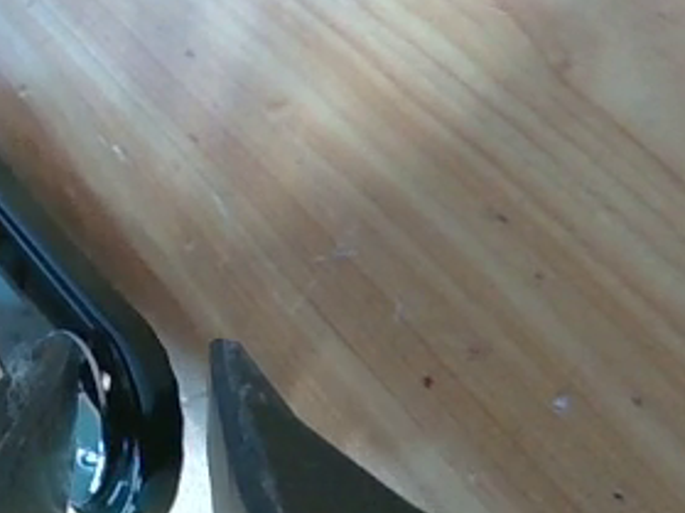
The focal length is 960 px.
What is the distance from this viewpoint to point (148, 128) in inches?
6.97

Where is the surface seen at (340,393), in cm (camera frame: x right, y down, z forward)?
(-0.1, 2.1, 15.0)

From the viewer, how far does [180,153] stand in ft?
0.561

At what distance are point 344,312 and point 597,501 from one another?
45mm

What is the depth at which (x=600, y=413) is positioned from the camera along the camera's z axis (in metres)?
0.119

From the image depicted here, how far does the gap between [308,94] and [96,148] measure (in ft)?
0.208

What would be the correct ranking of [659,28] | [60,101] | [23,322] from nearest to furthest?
[659,28] < [23,322] < [60,101]

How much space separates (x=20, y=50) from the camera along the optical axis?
20.9cm

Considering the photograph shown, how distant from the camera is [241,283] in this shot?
16.4cm

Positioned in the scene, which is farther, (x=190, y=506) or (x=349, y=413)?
(x=190, y=506)

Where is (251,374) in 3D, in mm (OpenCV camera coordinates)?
(-12, 16, 127)

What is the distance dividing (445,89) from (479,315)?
3.0 centimetres

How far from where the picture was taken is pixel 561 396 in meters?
0.123

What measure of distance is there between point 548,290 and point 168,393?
66mm

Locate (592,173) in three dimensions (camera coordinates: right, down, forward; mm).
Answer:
(28, -10, 115)

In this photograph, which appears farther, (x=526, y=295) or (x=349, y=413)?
(x=349, y=413)

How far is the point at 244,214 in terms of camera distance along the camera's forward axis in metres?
0.161

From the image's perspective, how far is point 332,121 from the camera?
14.3 centimetres

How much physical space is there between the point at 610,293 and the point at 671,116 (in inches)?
0.83

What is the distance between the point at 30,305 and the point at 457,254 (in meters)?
0.083

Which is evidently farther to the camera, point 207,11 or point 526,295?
point 207,11

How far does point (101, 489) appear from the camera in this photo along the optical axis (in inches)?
5.99

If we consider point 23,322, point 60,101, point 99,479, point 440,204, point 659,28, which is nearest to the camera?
point 659,28
